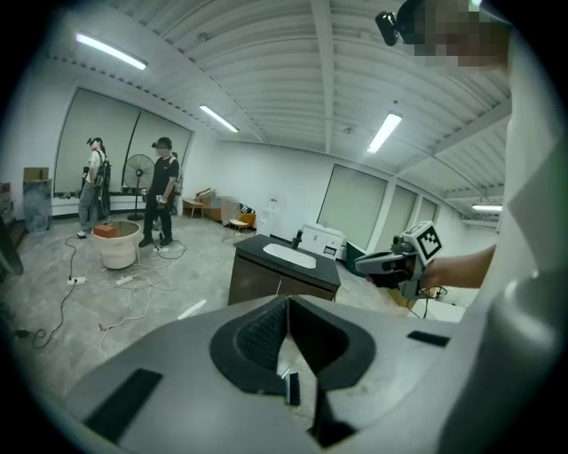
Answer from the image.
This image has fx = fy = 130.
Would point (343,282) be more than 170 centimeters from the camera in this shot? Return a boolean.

True

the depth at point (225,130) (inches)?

That's 145.0 inches.

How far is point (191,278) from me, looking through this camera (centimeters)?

Approximately 138.2 centimeters.

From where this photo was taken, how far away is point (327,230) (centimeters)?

It's roughly 321.4 centimeters from the lens.

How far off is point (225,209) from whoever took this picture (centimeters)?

Depth: 351.9 centimeters.

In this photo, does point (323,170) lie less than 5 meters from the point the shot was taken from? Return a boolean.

True

